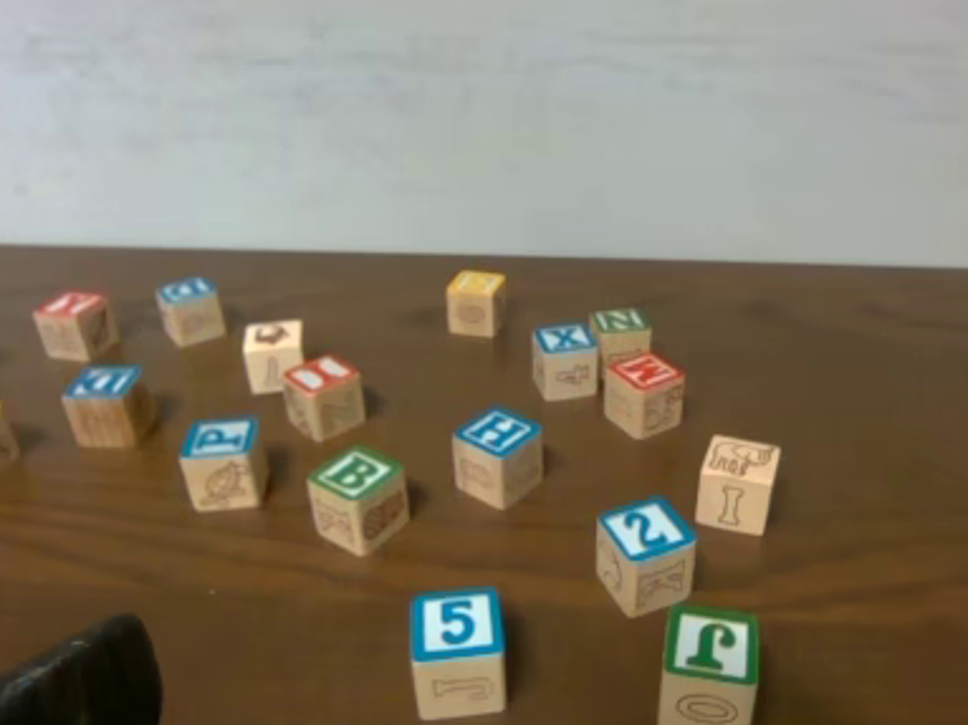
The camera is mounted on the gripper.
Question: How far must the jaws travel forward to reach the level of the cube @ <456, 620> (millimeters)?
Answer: About 147mm, forward only.

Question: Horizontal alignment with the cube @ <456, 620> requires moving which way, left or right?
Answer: Looks like left.

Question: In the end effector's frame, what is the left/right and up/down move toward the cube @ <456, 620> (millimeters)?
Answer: Go 35mm to the left and 116mm down.

